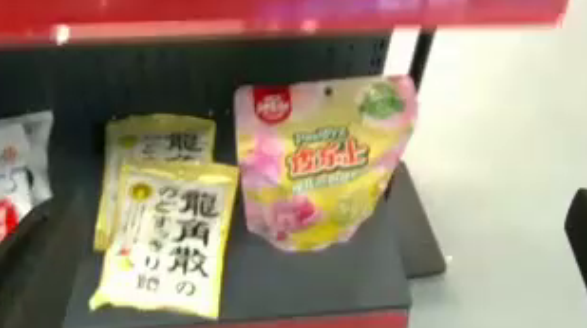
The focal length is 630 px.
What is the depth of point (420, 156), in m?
1.46
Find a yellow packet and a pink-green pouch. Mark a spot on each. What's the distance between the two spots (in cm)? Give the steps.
Yellow packet: pixel (168, 241), depth ≈ 65.6 cm
Pink-green pouch: pixel (323, 158), depth ≈ 59.1 cm
Offset in the image plane ≈ 17.7 cm
Depth offset = 65.6 - 59.1 = 6.5 cm
Total distance = sqrt(offset in the image plane^2 + depth offset^2) = sqrt(17.7^2 + 6.5^2) = 18.9 cm
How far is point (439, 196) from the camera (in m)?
1.40
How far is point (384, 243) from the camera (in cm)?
70.9
